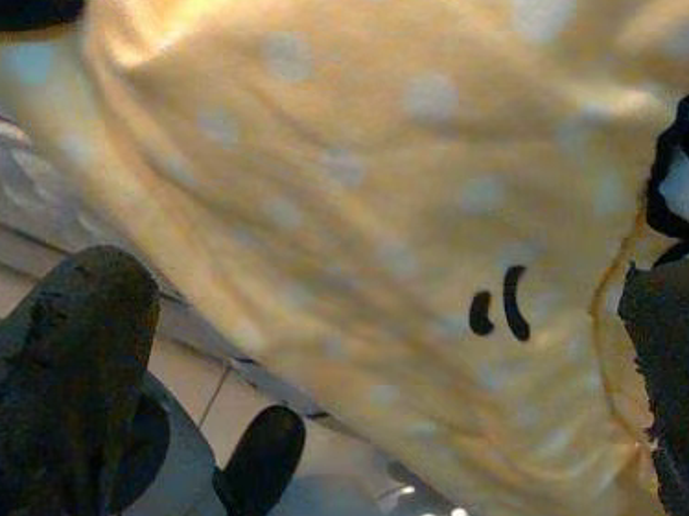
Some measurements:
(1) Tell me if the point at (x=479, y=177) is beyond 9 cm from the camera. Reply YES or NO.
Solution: YES
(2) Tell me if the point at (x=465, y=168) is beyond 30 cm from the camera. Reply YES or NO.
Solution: NO
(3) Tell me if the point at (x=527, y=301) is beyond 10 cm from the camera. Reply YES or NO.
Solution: YES
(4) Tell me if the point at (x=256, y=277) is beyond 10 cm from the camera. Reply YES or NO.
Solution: YES
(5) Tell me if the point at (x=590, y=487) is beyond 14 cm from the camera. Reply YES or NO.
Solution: YES
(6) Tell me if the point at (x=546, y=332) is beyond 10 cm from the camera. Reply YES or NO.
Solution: YES
